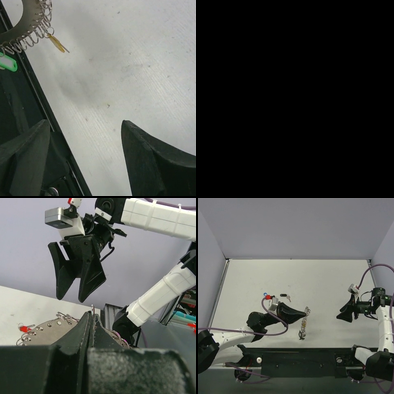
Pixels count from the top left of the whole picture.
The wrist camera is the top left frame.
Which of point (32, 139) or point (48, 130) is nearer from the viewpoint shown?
point (32, 139)

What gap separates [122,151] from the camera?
0.34 meters

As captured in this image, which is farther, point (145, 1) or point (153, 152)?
point (145, 1)

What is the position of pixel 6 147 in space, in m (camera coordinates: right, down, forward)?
(-0.043, 0.023, 0.089)

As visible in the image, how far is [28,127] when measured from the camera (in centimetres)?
40.8

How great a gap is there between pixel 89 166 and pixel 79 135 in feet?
0.19

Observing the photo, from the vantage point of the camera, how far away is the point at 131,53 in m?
0.37

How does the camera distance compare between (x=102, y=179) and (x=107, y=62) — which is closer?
(x=102, y=179)

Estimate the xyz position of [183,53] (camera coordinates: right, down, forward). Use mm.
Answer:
(145, -76, 338)

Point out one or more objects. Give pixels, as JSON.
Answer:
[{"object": "green tag", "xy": [5, 62]}]

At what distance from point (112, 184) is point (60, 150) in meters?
0.12

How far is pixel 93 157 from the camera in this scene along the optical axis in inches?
13.83

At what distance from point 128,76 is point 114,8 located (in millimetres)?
149

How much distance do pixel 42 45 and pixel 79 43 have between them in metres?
0.09

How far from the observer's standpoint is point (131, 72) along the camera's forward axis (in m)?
0.36

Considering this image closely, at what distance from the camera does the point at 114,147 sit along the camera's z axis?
34.3 centimetres

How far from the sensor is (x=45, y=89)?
0.41m

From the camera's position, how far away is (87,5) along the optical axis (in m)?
0.42
